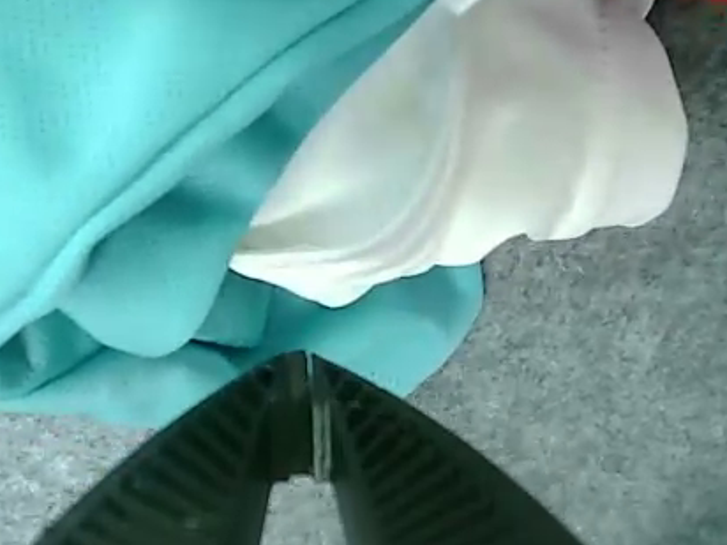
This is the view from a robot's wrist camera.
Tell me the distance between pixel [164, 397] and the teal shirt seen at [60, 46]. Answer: 2.9 inches
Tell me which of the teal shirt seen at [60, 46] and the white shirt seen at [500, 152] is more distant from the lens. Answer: The white shirt
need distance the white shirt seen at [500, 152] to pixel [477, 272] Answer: 2.2 inches
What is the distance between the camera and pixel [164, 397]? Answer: 6.2 inches
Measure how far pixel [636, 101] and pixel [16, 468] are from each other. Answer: 7.7 inches
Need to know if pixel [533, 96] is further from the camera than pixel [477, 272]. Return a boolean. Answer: False
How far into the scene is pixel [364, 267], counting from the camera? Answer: 6.1 inches
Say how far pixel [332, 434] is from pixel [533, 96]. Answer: 3.0 inches
